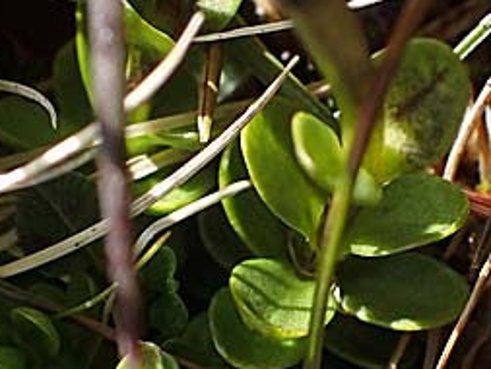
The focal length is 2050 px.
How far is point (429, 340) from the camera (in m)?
0.178
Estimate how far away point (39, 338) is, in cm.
17.6
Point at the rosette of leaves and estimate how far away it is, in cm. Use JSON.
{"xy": [369, 230], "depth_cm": 16.7}
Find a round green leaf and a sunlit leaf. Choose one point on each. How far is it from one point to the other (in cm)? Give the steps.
Round green leaf: at (420, 109), depth ≈ 16.5 cm
Sunlit leaf: at (400, 292), depth ≈ 17.1 cm
Gap across the image ≈ 1.5 cm
Depth gap = 17.1 - 16.5 = 0.6 cm
Total distance = √(gap across the image² + depth gap²) = √(1.5² + 0.6²) = 1.6 cm
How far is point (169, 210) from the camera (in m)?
0.178
